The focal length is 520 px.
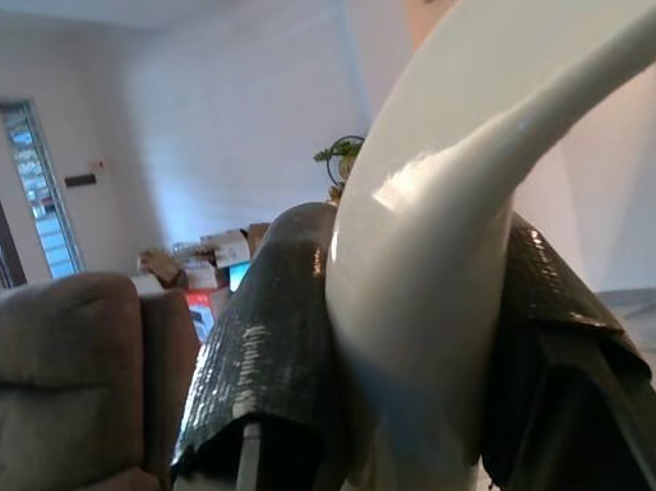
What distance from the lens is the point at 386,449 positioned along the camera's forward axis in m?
0.063

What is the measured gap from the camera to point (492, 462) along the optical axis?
0.069 metres

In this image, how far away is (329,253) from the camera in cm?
6.1

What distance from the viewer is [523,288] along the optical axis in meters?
0.063

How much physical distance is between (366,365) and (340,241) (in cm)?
1.4

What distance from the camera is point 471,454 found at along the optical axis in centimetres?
6.8

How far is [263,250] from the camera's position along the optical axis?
0.241 feet

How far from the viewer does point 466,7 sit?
0.061 m

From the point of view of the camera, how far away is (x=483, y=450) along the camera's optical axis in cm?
7.0

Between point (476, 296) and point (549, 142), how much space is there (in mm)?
19

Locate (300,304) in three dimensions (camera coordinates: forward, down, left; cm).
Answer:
(6.3, 0.7, 0.3)

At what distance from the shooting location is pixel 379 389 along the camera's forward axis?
5.9 centimetres

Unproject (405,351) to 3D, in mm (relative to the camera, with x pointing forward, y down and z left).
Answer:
(56, 11, -8)

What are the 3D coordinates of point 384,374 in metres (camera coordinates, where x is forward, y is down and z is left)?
(0.058, 0.014, -0.006)
